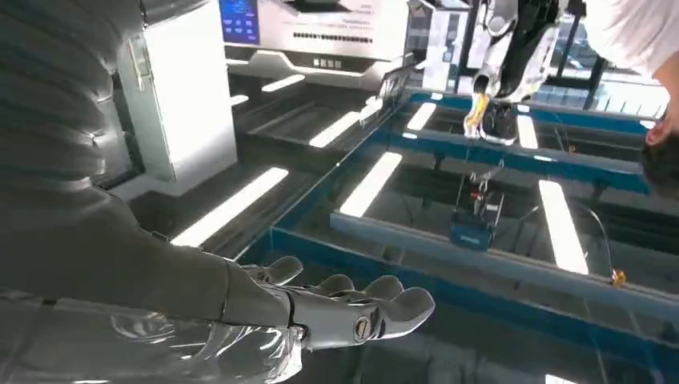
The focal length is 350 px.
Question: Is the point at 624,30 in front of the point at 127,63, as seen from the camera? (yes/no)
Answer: Yes.

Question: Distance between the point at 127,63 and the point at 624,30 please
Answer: 3.16 m.

